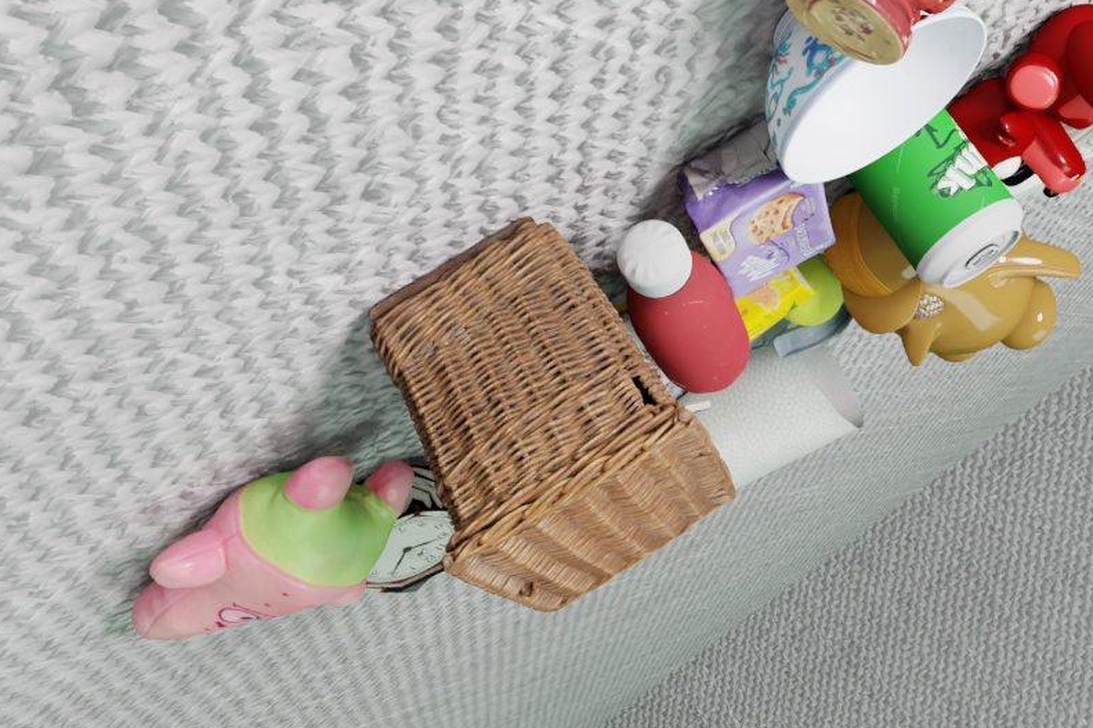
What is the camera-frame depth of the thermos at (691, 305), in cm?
87.3
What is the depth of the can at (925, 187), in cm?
92.8
